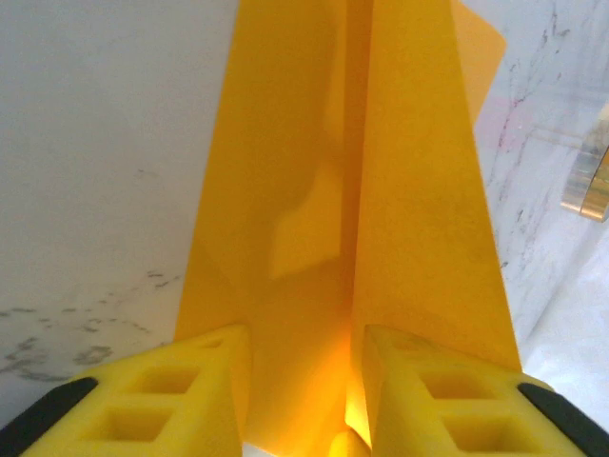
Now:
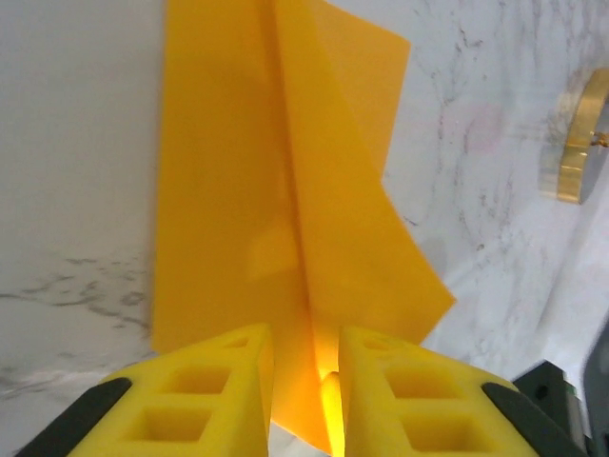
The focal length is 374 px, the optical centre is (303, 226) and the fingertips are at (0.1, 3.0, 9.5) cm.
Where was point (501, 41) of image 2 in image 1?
[587, 32]
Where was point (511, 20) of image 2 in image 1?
[602, 8]
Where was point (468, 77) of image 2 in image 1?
[544, 74]
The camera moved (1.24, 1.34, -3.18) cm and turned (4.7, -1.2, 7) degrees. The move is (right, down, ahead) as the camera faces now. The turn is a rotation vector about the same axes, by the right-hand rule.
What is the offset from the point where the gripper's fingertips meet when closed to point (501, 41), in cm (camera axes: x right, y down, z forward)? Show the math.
Match in image 1: (587, 32)
Lens distortion: small
Corrected for the turn = (587, 32) rotated by (-4.7, 1.2, -7) degrees = (564, 35)
Parallax in x = 564 - 501 = 63 px
Pixels from centre = 564 - 303 = 261 px
Depth = (focal length · move right - pixels from centre · move ahead) / parallax = (374 · 1.24 - 261 · (-3.18)) / 63 = (463.76 - (-829.98)) / 63 = 1293.74 / 63 = 20.5 cm
Right of the camera ≈ 11.1 cm
Down from the camera ≈ -10.3 cm
Offset = (right, down, depth) - fingertips = (11.1, -10.3, 20.5) - (0.1, 3.0, 9.5) = (11.0, -13.3, 11.0) cm
Between the fingers? no
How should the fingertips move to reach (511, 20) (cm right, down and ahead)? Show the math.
Match in image 1: (602, 8)
Lens distortion: small
Corrected for the turn = (602, 8) rotated by (-4.7, 1.2, -7) degrees = (574, 11)
Parallax in x = 574 - 511 = 63 px
Pixels from centre = 574 - 303 = 271 px
Depth = (focal length · move right - pixels from centre · move ahead) / parallax = (374 · 1.24 - 271 · (-3.18)) / 63 = (463.76 - (-861.78)) / 63 = 1325.54 / 63 = 21.0 cm
Right of the camera ≈ 11.8 cm
Down from the camera ≈ -11.7 cm
Offset = (right, down, depth) - fingertips = (11.8, -11.7, 21.0) - (0.1, 3.0, 9.5) = (11.7, -14.7, 11.5) cm
Between the fingers? no
